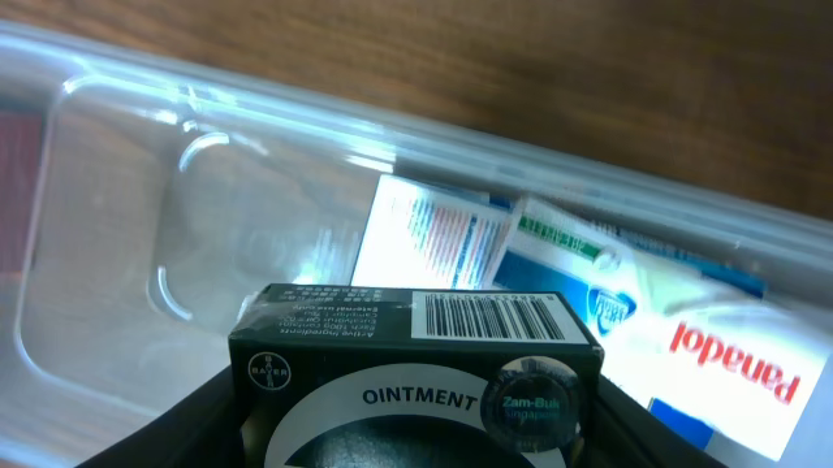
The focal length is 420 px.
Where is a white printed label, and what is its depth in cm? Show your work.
Pixel: (508, 317)
Edges: (411, 314), (573, 319)
Span in pixels = √((573 − 411)² + (319 − 314)²) = 162 px
True span ≈ 3.0 cm
Depth = focal length × true span / span in pixels = 420 × 3.0 / 162 = 7.8 cm
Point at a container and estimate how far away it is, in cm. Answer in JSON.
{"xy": [212, 167], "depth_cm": 22.2}
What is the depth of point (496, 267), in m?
0.159
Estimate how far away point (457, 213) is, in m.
0.174
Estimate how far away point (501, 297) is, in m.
0.088
